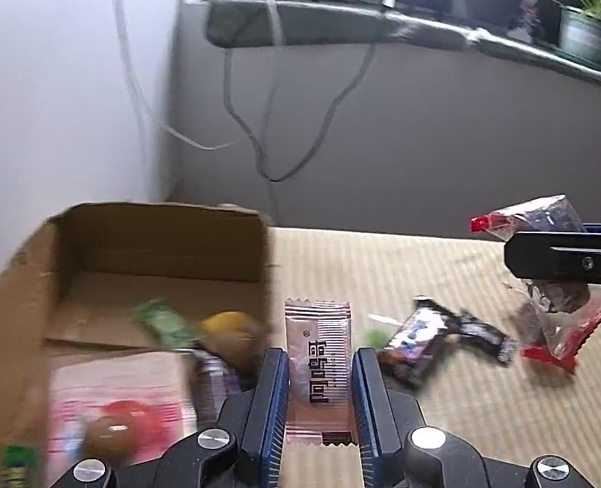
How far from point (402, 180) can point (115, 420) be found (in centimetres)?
65.3

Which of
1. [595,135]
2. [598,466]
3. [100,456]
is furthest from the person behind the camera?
[595,135]

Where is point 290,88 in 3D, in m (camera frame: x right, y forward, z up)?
(-0.018, 0.629, 0.252)

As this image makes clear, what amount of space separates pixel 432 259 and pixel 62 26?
40.2 cm

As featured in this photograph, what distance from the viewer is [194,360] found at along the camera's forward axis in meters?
0.214

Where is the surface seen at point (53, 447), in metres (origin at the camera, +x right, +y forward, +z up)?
(-0.118, 0.149, -0.095)

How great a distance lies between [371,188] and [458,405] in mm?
535

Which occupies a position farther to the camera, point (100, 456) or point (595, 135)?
point (595, 135)

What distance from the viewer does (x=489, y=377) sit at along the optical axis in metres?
0.257

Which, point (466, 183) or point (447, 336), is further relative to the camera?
point (466, 183)

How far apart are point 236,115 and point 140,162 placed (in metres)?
0.195

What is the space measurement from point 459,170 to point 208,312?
22.63 inches

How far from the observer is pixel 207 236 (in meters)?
0.298

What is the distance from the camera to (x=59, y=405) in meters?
0.170

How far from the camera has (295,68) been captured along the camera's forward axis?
61.0 cm

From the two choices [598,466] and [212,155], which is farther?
[212,155]

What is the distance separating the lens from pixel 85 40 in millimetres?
324

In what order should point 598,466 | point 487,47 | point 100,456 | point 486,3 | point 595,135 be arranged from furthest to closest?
point 486,3 → point 595,135 → point 487,47 → point 598,466 → point 100,456

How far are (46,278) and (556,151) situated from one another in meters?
0.814

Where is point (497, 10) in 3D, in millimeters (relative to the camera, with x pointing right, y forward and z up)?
(676, 1136, 824)

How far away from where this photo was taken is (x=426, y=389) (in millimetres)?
248

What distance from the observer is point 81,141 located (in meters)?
0.363

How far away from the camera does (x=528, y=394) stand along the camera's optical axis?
0.244 metres
